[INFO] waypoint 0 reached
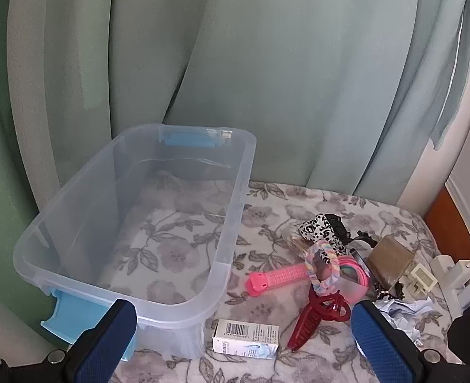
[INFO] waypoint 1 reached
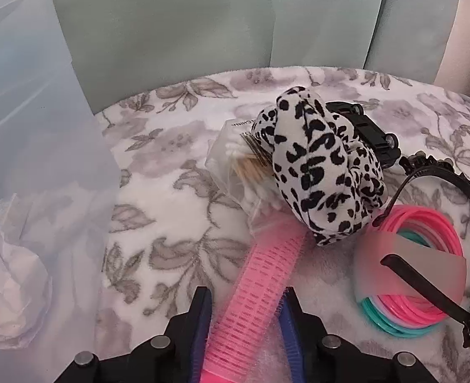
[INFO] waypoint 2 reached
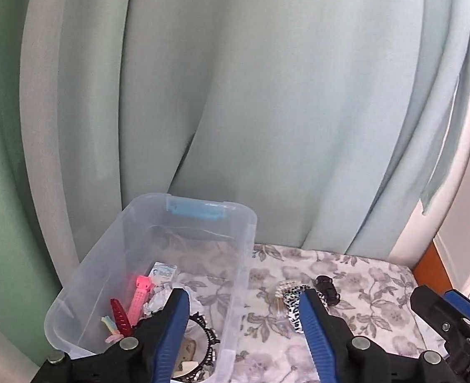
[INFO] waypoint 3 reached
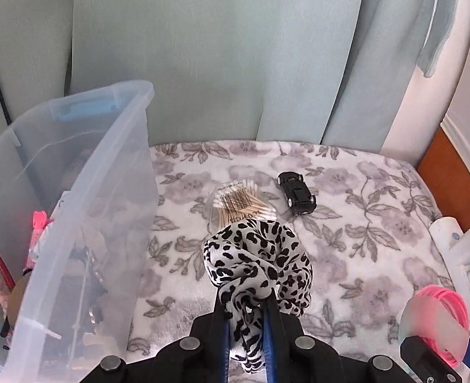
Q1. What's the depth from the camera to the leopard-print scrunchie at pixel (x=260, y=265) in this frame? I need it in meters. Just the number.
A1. 0.114

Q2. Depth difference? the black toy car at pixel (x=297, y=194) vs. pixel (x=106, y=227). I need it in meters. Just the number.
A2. 0.138

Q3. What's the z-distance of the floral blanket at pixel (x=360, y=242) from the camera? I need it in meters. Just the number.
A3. 0.287

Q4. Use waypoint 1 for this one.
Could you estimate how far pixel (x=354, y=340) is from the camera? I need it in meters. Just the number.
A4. 0.099

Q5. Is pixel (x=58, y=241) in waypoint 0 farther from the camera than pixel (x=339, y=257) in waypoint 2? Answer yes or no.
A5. No

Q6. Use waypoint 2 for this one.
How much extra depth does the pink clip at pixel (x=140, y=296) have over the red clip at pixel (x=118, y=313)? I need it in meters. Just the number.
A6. 0.070

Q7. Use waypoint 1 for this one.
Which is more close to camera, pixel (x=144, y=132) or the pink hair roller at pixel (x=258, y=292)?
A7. pink hair roller at pixel (x=258, y=292)

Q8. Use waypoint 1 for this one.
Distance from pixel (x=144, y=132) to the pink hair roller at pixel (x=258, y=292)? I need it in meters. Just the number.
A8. 0.184

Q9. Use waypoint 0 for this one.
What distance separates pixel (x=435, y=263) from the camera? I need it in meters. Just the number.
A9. 0.357

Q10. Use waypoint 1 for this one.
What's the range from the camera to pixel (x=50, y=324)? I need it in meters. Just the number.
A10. 0.099

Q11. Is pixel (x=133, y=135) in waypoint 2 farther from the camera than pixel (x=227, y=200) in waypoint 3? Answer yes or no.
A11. Yes

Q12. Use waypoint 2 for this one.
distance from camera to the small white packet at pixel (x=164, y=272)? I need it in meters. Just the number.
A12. 0.448

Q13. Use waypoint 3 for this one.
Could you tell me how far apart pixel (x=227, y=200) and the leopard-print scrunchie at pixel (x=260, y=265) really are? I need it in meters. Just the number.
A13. 0.194

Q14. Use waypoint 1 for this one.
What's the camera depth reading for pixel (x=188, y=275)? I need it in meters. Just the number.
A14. 0.133

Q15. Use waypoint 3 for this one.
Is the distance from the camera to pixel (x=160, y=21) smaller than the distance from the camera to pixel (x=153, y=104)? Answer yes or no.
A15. Yes

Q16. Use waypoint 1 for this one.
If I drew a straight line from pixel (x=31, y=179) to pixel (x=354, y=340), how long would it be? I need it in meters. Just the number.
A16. 0.170

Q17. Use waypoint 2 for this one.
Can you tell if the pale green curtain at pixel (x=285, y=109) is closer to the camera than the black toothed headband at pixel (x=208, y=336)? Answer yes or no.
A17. No

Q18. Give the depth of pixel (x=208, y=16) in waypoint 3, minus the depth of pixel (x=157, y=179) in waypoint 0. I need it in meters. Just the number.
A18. -0.189

